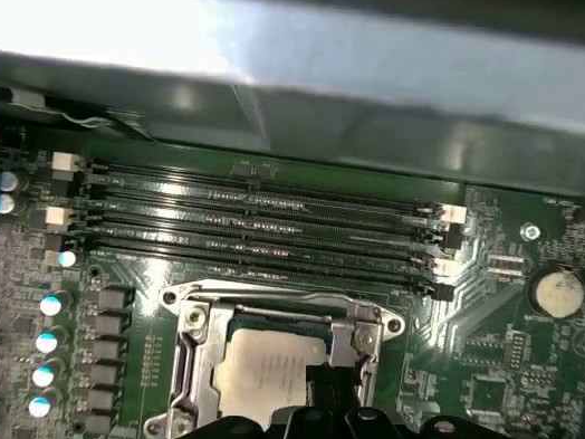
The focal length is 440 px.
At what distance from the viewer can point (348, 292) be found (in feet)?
0.611

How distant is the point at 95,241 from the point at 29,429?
0.086 metres

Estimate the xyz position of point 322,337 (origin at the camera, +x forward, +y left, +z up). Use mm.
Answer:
(182, -12, -49)

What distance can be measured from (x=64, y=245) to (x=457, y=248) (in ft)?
0.493

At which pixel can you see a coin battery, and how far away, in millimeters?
[554, 292], 182 millimeters

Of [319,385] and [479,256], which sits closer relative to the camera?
[319,385]

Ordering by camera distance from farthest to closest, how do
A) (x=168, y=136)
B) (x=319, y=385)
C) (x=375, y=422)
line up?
(x=168, y=136) → (x=319, y=385) → (x=375, y=422)

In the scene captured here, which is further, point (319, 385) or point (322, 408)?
point (319, 385)

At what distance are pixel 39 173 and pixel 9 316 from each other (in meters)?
0.062

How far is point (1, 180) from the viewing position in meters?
0.177

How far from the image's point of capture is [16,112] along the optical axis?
167mm

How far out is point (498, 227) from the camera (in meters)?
0.186

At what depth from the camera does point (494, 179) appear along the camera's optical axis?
0.559 ft

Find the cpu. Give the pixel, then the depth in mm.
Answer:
[264,371], 181 mm

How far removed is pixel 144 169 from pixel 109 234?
0.100 feet

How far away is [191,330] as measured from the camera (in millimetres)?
183

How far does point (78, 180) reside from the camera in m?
0.171

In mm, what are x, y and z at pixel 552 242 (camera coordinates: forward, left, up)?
(187, -113, -10)

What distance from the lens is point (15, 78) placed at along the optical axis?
0.126 m
